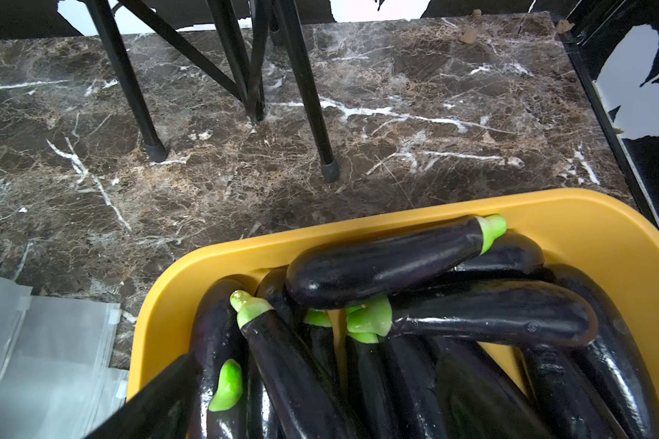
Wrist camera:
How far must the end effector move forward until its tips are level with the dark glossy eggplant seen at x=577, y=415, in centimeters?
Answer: Around 3.1 cm forward.
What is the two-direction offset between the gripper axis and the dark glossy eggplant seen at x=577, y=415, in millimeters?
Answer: Shift 171 mm right and 87 mm down.
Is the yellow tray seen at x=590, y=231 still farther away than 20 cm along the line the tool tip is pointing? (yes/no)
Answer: no
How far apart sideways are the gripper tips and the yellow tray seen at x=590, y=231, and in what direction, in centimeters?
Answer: Estimate: 21.2 cm right.
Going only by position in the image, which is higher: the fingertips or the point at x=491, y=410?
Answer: In the image, the fingertips appear higher than the point at x=491, y=410.
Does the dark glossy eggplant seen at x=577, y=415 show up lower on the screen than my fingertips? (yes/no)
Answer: Yes.
